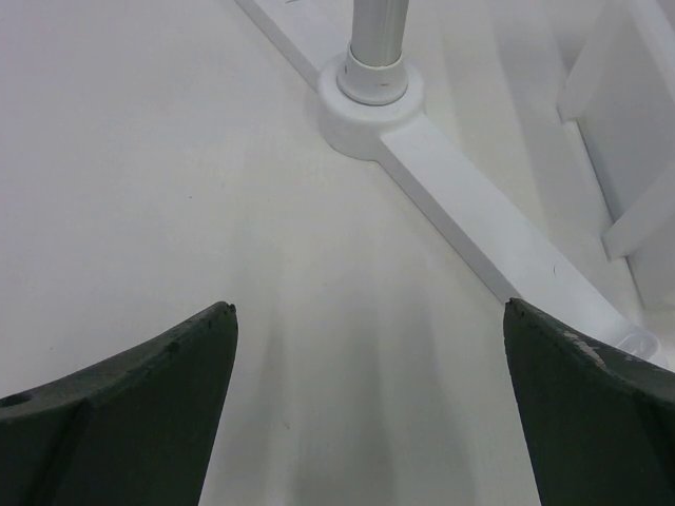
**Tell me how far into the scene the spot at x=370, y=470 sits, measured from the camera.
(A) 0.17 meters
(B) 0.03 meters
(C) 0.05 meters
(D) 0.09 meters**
A

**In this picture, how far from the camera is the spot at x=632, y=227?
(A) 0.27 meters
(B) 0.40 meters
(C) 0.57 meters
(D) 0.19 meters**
D

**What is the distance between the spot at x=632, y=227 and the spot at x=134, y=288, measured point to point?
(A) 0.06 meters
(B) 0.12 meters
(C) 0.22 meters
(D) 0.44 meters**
C

